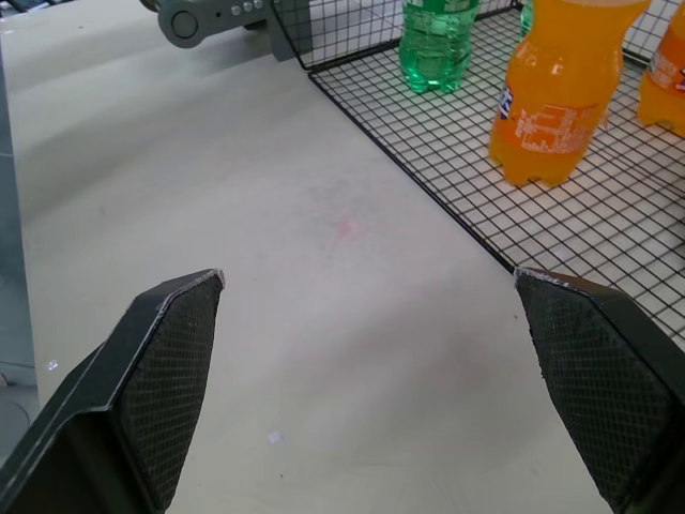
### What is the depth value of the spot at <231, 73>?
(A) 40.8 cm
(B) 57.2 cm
A

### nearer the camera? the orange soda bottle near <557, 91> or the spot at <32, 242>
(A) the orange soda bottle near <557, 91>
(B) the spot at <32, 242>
A

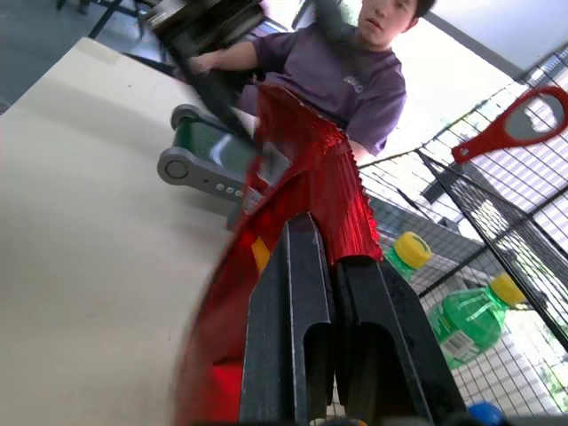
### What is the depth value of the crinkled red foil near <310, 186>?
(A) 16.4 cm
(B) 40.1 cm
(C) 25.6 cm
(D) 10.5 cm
D

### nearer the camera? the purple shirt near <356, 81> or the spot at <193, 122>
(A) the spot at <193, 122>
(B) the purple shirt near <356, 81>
A

